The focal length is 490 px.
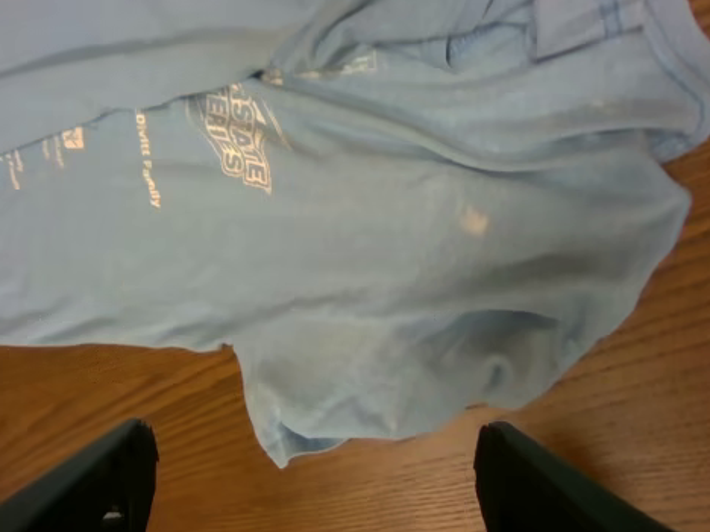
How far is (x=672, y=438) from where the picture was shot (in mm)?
276

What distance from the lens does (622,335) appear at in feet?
0.889

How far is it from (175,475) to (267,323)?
6.23 inches

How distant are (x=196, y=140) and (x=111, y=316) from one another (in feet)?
0.492

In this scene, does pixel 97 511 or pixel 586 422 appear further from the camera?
pixel 586 422

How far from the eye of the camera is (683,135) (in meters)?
0.245

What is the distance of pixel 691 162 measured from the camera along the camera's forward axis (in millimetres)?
247

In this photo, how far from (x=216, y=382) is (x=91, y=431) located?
0.440 feet

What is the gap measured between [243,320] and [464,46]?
20.9 cm

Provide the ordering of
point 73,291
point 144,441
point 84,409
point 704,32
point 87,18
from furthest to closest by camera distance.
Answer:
point 84,409, point 73,291, point 87,18, point 704,32, point 144,441

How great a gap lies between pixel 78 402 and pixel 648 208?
41.5cm

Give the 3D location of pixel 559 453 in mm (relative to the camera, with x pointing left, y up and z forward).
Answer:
(-117, -109, 293)

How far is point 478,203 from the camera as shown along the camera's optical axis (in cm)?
27.1

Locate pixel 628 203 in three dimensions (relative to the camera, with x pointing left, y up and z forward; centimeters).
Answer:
(-13.6, 3.1, 25.6)

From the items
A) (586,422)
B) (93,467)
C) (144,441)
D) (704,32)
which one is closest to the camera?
(93,467)

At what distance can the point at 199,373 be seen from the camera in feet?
1.132

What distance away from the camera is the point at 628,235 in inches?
10.21

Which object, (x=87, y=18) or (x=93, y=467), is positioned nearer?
(x=93, y=467)

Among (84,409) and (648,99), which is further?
(84,409)

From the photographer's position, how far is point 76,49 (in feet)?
1.025

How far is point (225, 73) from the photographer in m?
0.292

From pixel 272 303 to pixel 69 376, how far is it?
198 millimetres

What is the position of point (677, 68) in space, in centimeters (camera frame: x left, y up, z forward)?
(-14.8, 9.1, 23.9)
